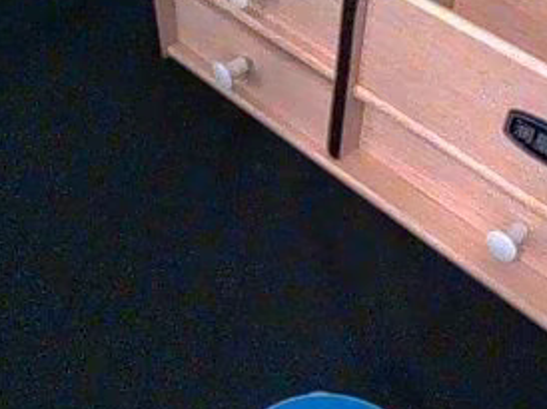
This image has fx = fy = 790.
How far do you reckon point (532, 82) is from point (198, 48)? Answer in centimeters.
17.4 cm
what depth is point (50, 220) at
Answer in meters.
0.311 m
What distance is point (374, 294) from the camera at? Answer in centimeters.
28.9 cm
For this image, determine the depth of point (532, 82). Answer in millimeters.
239 mm
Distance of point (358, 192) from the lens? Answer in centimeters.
32.0 cm
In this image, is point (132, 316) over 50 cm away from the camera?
No
